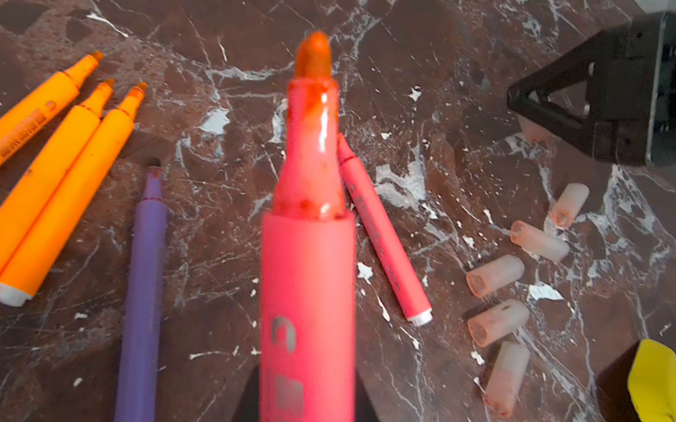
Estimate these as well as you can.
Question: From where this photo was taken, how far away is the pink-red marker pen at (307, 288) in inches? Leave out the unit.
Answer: 2.3

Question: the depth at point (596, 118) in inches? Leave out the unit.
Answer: 8.5

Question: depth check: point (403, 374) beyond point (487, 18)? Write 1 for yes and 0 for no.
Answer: 0

